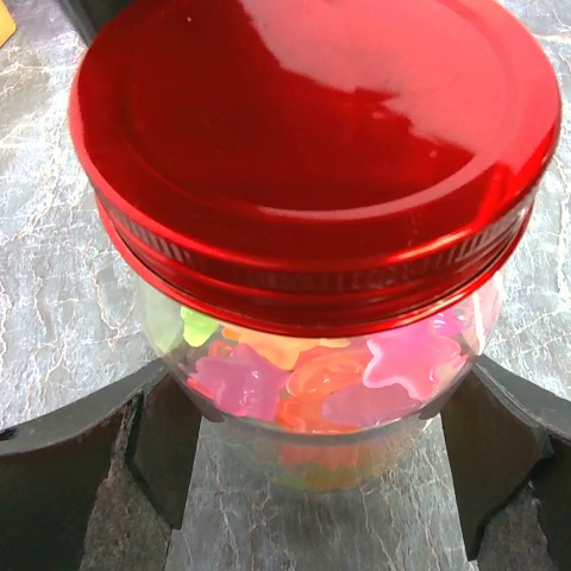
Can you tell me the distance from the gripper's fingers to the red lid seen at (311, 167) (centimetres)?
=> approx. 10.3 centimetres
